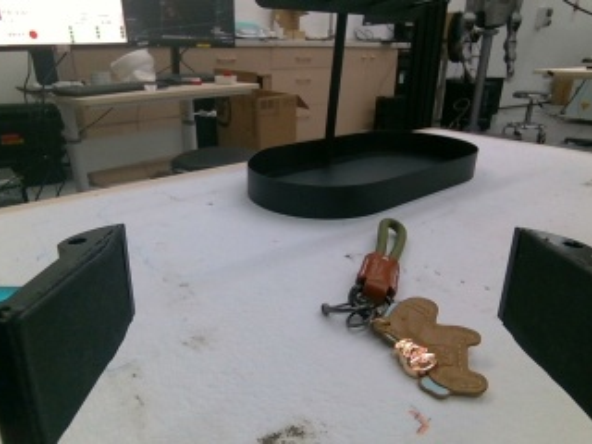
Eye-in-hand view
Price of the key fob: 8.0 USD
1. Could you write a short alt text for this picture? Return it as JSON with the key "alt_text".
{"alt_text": "A keychain with a brown animal-shaped charm lies on a white tabletop between two black gripper fingers, with a black oval tray behind it."}
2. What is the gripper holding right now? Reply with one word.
Nothing
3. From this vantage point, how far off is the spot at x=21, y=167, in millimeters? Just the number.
2368
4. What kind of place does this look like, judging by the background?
It looks like a lab or workshop with desks, monitors and cabinets.
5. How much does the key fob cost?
8.0 USD
